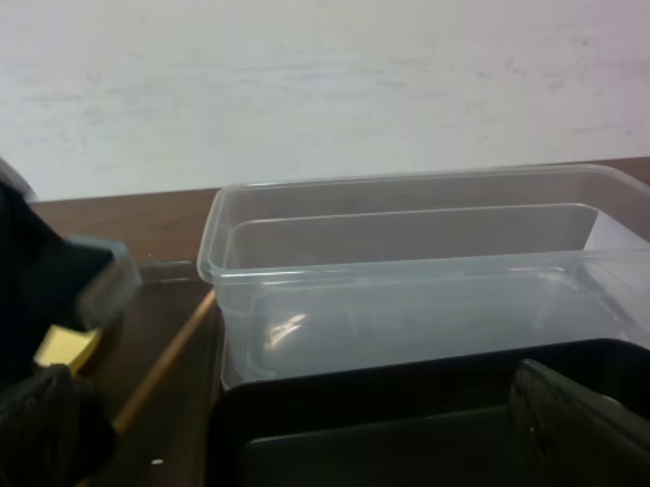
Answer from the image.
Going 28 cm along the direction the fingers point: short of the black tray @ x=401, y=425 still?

no

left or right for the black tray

It's right for the black tray.

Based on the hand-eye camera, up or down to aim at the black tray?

Down in the wrist-cam view.

